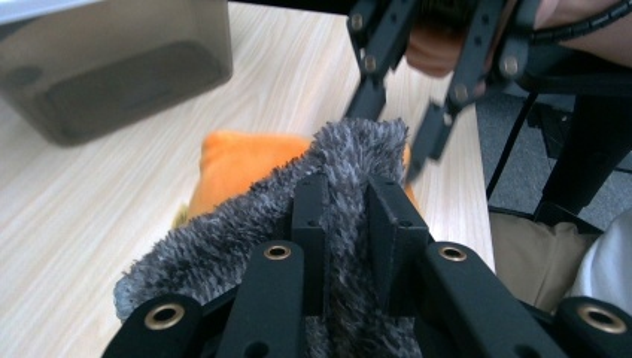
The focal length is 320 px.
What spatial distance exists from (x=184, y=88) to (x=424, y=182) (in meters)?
0.257

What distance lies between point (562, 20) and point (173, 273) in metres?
0.280

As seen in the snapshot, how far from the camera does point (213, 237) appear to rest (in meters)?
0.088

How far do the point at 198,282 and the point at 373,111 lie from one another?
0.104m

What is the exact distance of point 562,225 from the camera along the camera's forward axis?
38.1 cm

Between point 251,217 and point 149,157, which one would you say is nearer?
point 251,217

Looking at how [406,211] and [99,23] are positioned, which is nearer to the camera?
[406,211]

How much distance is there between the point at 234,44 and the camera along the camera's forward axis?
42.1 centimetres

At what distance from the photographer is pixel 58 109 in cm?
27.1

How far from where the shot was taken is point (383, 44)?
152 millimetres

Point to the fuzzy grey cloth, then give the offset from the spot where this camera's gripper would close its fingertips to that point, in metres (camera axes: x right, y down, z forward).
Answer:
(246, 240), offset (-0.029, 0.010, -0.024)

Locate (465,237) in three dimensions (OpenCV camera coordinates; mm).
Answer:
(117, 46, 252)

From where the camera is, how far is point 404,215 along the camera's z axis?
0.076m

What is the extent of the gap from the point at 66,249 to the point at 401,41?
10.66 inches

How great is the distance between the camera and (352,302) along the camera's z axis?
85 millimetres

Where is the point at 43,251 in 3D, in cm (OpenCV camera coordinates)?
(-20.1, 5.3, 23.7)

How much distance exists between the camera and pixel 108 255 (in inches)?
9.29

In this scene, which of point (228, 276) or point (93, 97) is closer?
point (228, 276)
